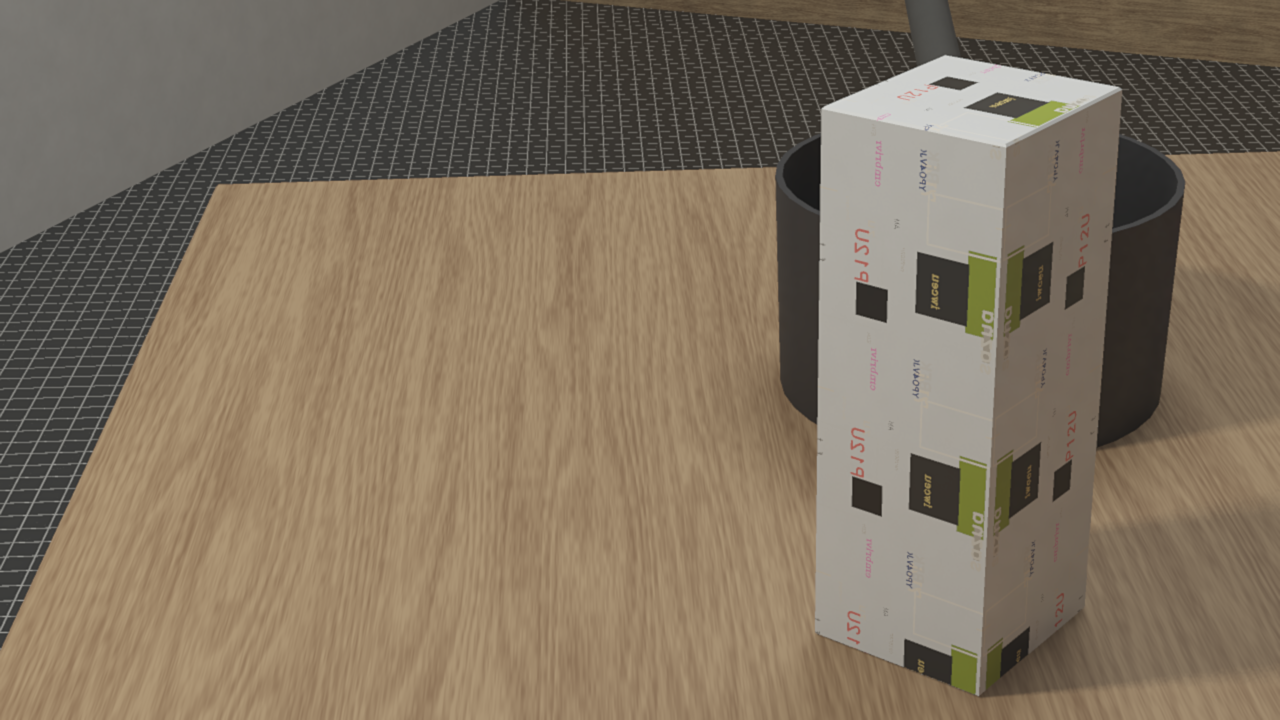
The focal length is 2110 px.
What's the distance between the point at (933,283) and the box @ (960,362)? Use centimetres.
About 2.6 cm
Need depth of the box @ (960,362) from the camera. Use centimetres.
About 65.5 cm
Depth reading at the point at (938,43)? Use centimetres.
About 102.5 cm
How far is the point at (983,128) from where the picture was taken? Use centimetres.
About 63.3 cm
How far is the point at (476,670) from the point at (1002,315)? Use centimetres.
About 21.8 cm
Which has more distance from the camera: the point at (1002,315) or the point at (556,115)?
The point at (556,115)
Depth estimate for the point at (476,670), please. Use centimetres.
About 71.8 cm
